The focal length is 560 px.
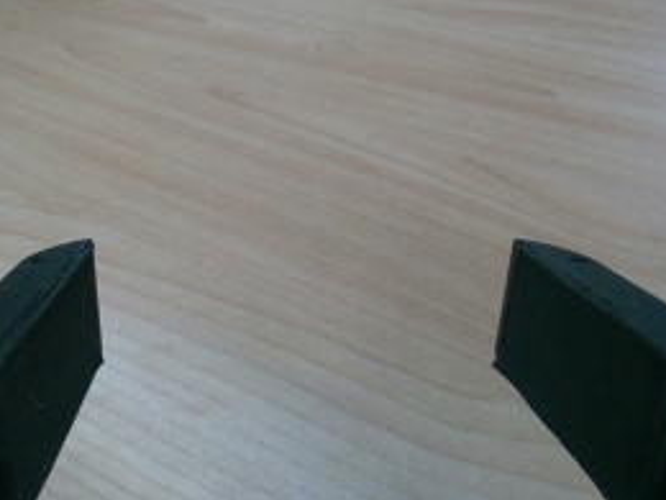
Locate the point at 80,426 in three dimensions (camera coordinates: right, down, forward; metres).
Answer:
(-0.073, 0.051, 0.153)

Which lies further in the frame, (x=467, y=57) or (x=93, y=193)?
(x=467, y=57)

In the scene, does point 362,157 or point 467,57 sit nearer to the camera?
point 362,157

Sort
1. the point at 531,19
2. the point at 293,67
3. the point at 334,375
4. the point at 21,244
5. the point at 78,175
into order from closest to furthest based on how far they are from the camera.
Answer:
1. the point at 334,375
2. the point at 21,244
3. the point at 78,175
4. the point at 293,67
5. the point at 531,19

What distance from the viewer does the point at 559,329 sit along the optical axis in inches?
3.48

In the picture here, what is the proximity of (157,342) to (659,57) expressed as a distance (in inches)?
10.31

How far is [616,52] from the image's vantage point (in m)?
0.282

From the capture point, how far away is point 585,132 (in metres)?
0.245

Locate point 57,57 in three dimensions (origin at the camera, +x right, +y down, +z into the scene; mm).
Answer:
(-141, -99, 266)

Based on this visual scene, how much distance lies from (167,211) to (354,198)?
7.1 centimetres

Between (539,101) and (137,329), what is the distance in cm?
19.6

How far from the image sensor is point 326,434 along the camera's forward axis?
159mm

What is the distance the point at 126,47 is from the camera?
273 mm

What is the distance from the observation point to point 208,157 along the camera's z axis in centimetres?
22.4

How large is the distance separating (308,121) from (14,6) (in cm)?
20.3

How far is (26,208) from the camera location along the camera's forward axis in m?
0.202

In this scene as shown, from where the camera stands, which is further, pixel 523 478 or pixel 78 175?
pixel 78 175

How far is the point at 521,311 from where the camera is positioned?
9.7cm

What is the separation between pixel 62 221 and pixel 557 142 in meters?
0.199

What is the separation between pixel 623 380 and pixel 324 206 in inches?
5.64

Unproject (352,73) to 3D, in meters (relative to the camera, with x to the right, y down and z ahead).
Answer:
(0.008, -0.084, 0.265)

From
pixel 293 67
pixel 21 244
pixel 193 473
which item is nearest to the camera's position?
pixel 193 473

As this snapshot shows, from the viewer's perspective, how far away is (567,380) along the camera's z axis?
0.288ft
